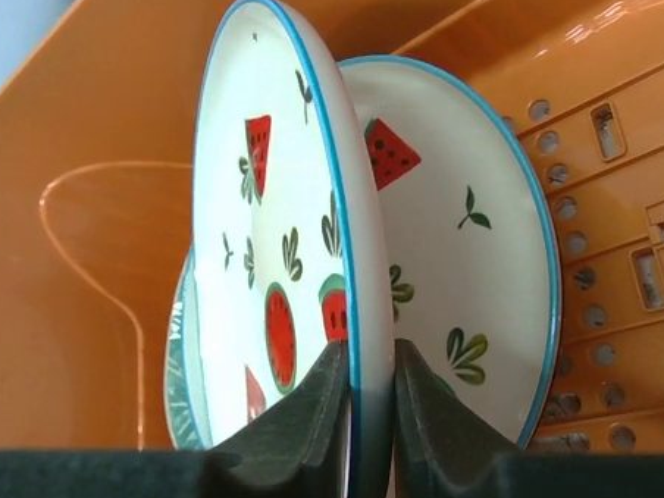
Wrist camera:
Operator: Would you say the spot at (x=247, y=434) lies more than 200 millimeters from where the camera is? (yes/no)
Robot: No.
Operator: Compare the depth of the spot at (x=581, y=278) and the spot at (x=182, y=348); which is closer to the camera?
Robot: The spot at (x=581, y=278).
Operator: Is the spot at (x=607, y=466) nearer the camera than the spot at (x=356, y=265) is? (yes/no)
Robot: Yes.
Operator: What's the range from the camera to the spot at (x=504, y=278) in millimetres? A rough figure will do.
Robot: 179 millimeters.
